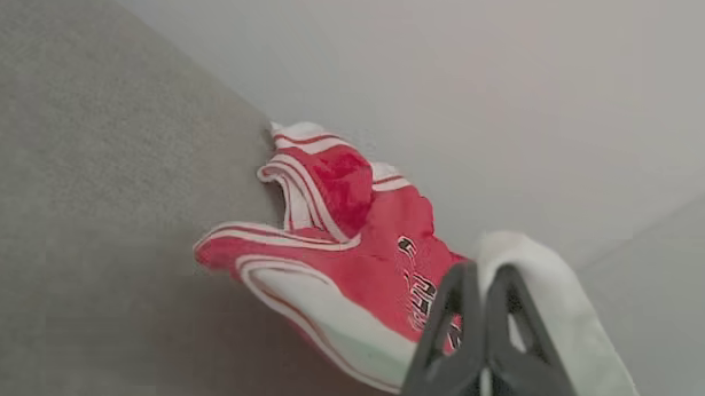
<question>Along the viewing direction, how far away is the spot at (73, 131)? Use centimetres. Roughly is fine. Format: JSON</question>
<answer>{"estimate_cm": 28}</answer>
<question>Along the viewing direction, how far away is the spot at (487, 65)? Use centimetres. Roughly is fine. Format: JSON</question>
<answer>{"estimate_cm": 57}</answer>
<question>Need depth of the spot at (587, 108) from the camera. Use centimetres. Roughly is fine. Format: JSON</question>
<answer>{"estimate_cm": 61}</answer>
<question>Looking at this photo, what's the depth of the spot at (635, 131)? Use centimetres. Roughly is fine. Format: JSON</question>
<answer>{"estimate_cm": 63}</answer>
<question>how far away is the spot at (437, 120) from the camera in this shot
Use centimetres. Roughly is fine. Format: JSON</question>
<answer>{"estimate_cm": 62}</answer>
